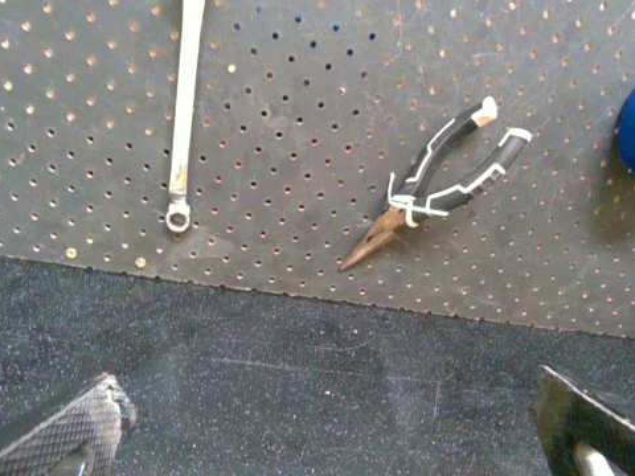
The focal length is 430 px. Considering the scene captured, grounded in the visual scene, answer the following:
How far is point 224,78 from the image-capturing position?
0.954 feet

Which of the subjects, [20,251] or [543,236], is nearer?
[20,251]

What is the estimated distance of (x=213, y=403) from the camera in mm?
256

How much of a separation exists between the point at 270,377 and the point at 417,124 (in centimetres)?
20.6

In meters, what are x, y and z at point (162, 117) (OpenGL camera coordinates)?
(-0.108, 0.084, -0.296)

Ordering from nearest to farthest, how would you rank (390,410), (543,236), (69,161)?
(390,410) → (69,161) → (543,236)

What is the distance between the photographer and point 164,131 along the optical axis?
0.982 ft

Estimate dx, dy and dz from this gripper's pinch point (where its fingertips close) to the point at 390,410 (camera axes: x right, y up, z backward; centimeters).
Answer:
(4.8, -7.7, -18.4)

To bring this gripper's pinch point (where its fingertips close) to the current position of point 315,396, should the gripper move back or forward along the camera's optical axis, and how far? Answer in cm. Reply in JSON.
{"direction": "forward", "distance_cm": 18.1}

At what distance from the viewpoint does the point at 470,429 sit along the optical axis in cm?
28.1

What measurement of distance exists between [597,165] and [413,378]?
0.222m

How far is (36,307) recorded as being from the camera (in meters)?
0.289

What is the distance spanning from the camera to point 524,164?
1.090 ft

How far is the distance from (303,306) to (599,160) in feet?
0.861

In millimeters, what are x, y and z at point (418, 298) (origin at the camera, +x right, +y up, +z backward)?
(87, -52, -371)

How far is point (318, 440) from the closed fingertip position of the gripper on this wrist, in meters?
0.175

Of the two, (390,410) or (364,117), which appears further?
(364,117)

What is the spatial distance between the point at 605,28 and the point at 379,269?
23.7 cm

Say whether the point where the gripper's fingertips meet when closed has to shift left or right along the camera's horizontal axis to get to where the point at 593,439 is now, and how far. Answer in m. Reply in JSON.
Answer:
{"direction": "right", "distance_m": 0.045}

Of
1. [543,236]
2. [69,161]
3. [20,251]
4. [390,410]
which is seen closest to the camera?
[390,410]

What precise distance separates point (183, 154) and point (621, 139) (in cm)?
32.9

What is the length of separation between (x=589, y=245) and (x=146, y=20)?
38.4cm

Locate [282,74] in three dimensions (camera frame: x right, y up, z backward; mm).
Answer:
(-24, 112, -293)

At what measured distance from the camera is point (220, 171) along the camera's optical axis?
314 mm

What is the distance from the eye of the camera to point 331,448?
9.76 inches

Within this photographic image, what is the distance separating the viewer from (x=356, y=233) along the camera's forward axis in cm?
34.2
